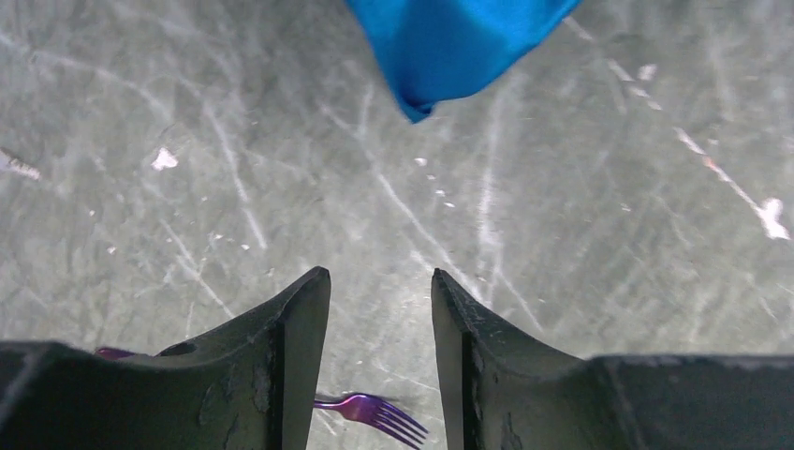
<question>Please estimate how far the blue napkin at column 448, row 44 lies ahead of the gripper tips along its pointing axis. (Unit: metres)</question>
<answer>Around 0.071m forward.</answer>
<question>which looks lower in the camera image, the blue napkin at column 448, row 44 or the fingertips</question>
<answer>In the camera image, the fingertips appear lower than the blue napkin at column 448, row 44.</answer>
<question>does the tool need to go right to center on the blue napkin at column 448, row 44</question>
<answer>Yep.</answer>
